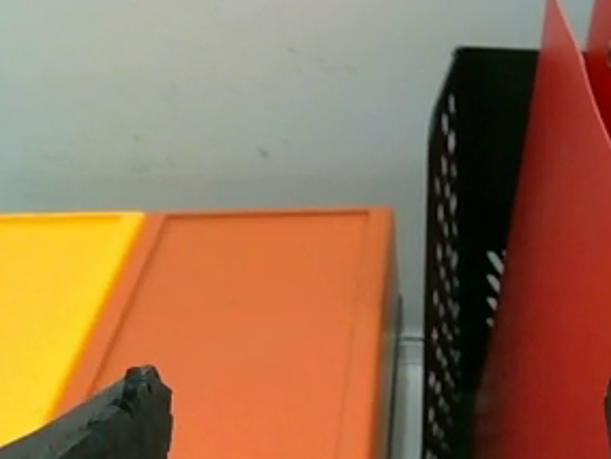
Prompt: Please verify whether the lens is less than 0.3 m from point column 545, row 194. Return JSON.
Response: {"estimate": false}

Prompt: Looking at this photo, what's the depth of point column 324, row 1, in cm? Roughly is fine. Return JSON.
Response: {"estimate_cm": 56}

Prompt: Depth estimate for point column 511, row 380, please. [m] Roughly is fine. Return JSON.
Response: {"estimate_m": 0.42}

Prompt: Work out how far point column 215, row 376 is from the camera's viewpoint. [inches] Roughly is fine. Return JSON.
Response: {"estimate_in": 17}

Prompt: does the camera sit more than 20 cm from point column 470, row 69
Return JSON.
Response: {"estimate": true}

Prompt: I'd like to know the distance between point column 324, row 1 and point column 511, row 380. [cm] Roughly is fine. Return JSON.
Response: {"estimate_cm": 29}

